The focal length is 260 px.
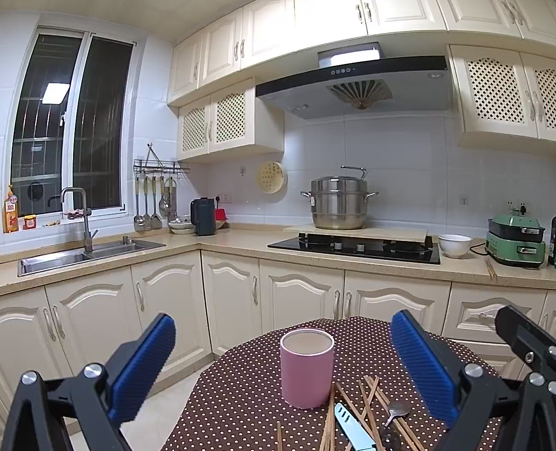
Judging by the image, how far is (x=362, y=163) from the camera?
1.456m

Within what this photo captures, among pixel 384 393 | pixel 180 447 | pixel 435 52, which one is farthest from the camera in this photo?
pixel 435 52

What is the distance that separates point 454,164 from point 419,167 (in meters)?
0.200

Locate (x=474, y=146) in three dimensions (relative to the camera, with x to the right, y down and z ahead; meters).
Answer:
(1.000, -0.425, 1.029)

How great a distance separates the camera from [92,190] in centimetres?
142.5

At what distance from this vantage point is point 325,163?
1.585 m

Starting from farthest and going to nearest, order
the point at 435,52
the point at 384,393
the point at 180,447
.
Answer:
the point at 435,52 → the point at 384,393 → the point at 180,447

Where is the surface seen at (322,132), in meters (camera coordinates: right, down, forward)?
(0.275, -0.587, 1.574)

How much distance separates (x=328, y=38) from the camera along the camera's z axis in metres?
1.027

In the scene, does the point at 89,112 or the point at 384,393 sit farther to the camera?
the point at 89,112

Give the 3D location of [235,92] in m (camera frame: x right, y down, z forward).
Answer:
(-0.271, -0.856, 1.519)

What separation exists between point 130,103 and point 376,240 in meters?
1.831

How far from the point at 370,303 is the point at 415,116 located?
3.442 feet

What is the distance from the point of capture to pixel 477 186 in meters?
1.090

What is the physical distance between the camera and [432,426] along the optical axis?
9.76 inches

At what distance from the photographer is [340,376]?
41.3cm

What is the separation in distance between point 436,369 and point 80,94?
6.723 ft

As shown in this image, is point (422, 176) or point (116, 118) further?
point (116, 118)

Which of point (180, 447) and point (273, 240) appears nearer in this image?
point (180, 447)

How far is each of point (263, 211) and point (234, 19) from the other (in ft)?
4.596

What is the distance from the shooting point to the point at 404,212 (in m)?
1.344

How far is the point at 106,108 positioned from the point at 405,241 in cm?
200.9

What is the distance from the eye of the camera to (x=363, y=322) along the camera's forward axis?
2.042 ft
